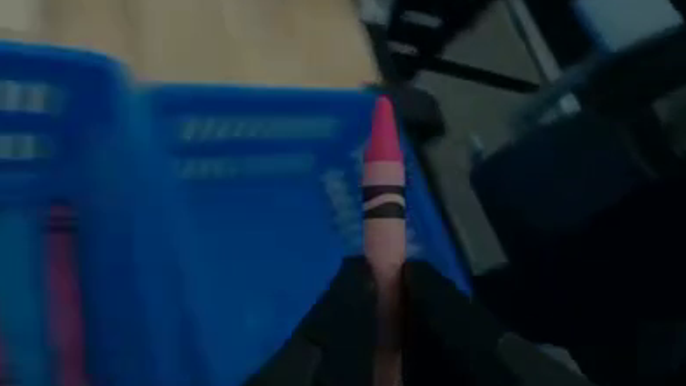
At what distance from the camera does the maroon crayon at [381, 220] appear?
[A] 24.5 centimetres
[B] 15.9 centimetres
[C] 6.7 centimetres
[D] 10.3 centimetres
D
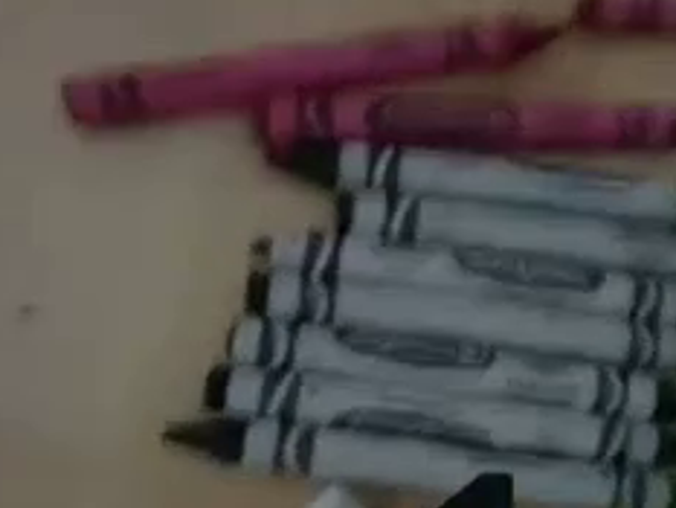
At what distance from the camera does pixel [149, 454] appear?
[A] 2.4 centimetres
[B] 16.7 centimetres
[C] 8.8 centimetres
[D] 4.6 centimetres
B
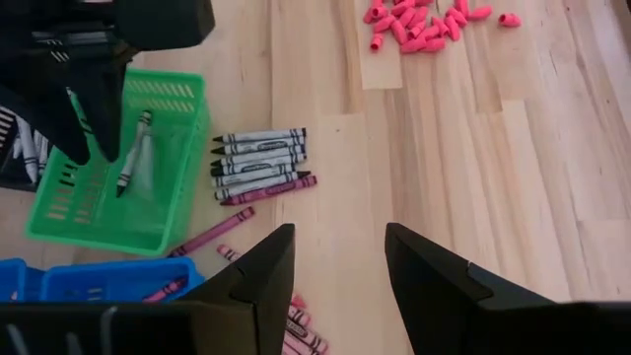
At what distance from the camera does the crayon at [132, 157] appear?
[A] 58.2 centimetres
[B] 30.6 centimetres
B
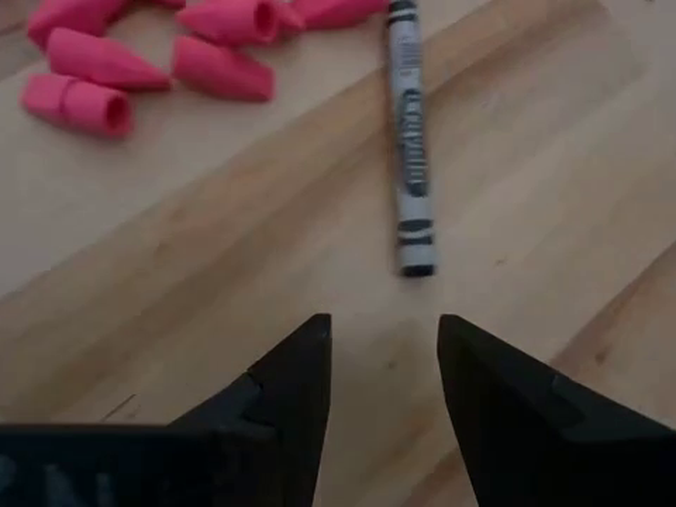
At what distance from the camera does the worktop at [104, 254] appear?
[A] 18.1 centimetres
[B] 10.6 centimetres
B
